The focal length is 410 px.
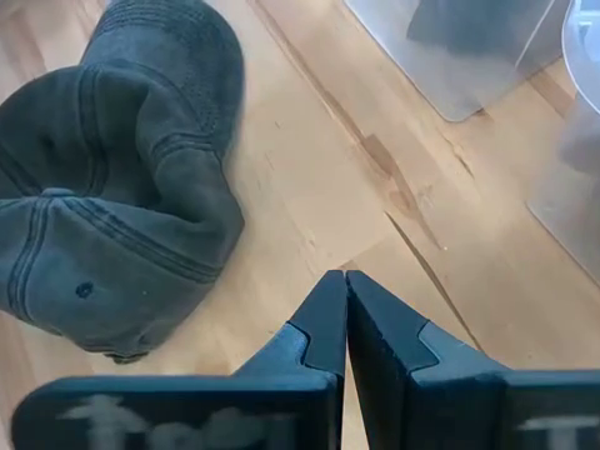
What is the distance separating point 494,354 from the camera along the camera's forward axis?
0.21m

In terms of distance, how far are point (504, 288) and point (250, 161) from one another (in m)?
0.18

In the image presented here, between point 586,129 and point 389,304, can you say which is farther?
point 586,129

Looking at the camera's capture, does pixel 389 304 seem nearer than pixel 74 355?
Yes

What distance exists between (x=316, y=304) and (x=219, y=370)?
19.5 cm

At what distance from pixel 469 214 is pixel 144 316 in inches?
7.85

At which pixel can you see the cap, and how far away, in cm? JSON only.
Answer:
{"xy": [90, 236], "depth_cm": 22.5}

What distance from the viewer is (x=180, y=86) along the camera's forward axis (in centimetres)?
27.2

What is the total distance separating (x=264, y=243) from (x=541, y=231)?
16.7 cm

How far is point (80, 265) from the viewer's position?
227mm

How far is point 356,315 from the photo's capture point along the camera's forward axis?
0.09 m

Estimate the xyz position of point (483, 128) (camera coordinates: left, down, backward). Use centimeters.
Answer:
(-11.5, -6.1, -24.9)

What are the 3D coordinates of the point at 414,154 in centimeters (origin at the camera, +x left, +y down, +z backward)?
(-7.3, -4.5, -25.7)

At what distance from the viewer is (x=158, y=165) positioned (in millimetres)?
251

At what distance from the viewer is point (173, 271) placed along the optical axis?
235mm

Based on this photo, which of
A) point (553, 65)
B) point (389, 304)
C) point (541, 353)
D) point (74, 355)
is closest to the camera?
point (389, 304)

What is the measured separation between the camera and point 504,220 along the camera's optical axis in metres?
0.23

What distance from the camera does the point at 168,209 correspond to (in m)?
0.25
